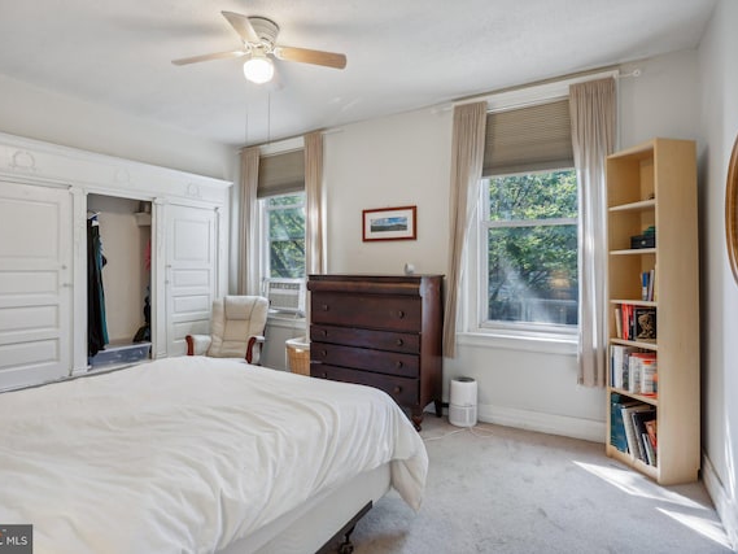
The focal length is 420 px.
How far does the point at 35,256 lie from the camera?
344 centimetres

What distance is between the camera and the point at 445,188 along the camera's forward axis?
3.78 metres

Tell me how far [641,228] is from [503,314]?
1.20 meters

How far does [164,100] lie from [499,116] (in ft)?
9.80

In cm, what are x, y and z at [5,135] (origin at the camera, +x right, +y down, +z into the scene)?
(-285, -111, 322)

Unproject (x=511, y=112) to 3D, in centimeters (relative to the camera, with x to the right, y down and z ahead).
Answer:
(118, -136, 351)

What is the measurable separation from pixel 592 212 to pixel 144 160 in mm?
4158

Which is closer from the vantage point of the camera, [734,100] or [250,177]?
[734,100]

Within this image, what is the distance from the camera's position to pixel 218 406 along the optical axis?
1772 mm

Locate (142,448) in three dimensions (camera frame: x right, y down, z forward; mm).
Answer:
(-755, 569, 1375)

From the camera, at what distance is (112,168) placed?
3908 mm

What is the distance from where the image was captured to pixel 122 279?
4387mm

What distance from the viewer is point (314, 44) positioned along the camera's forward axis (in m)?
2.84

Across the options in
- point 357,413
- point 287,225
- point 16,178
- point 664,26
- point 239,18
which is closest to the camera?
point 357,413

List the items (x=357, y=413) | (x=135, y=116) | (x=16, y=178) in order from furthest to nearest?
(x=135, y=116) > (x=16, y=178) > (x=357, y=413)

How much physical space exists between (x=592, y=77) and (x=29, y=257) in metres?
4.67

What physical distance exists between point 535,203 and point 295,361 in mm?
2659

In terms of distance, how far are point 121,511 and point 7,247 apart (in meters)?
3.33

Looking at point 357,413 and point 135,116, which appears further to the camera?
point 135,116

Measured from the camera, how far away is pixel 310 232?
4457mm

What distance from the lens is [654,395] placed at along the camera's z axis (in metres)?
2.64

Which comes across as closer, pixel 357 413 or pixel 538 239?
pixel 357 413

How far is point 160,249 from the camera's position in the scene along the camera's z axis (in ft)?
14.1
